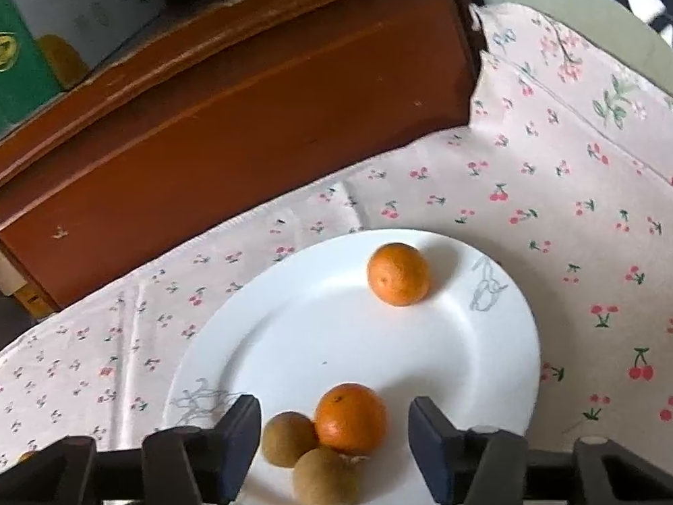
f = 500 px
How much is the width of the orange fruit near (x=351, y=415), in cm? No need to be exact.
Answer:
3 cm
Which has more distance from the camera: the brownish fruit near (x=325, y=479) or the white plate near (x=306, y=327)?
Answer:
the white plate
